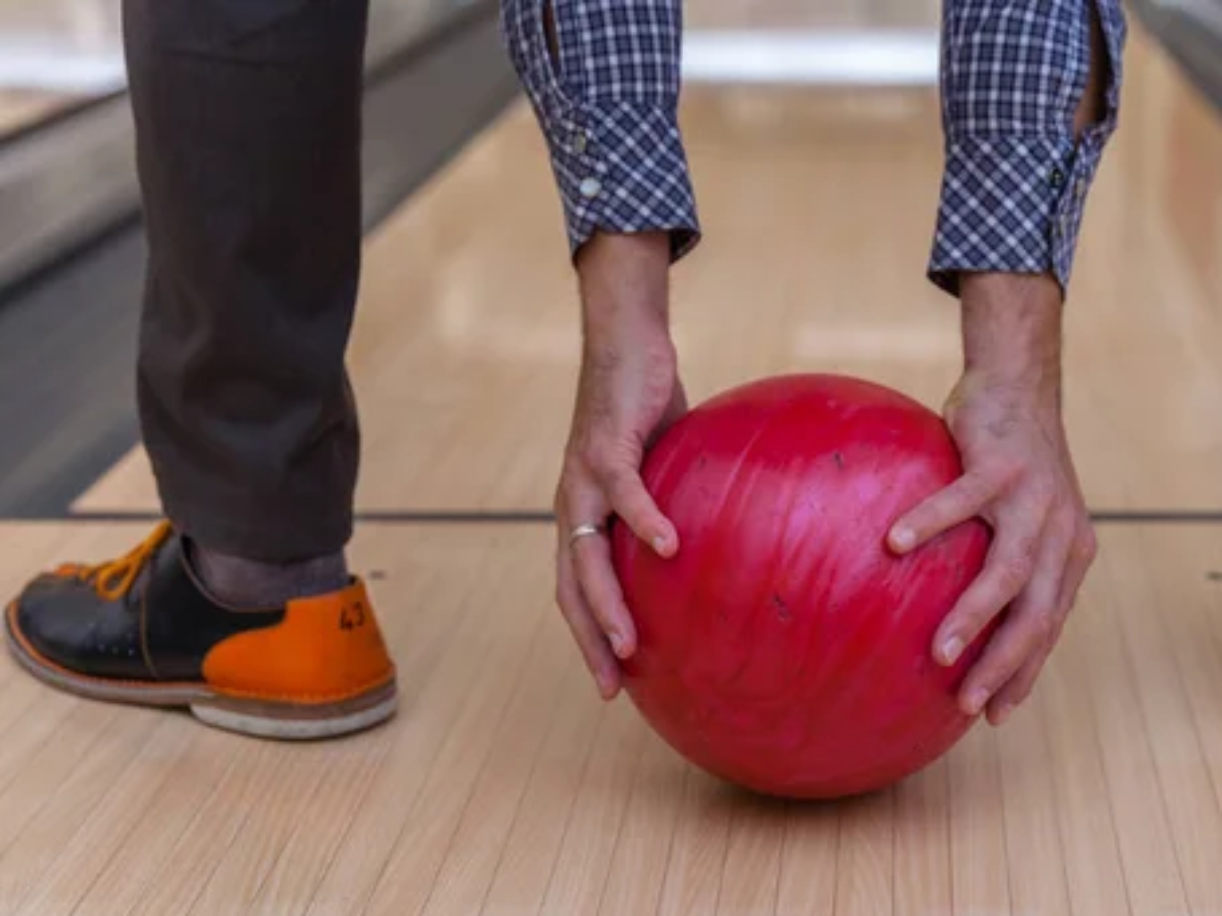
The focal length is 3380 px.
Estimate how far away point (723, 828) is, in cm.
184.0
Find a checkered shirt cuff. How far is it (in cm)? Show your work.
Position in the image: (1011, 205)
Opposite edges: (930, 267), (1099, 143)
Span in pixels = √((1099 − 930)² + (267 − 143)²) = 210 px
Physical span ≈ 11.0 cm
Distance from the camera = focal length × physical span / span in pixels = 3380 × 11.0 / 210 = 177.0 cm
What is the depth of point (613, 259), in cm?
177.8
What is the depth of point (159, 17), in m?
1.827
